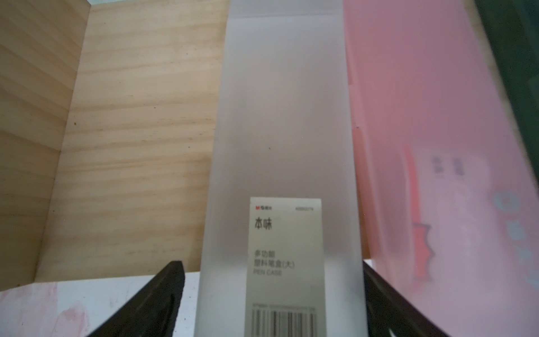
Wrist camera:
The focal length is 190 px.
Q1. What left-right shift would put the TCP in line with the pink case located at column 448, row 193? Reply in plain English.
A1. Should be 0.09 m to the right.

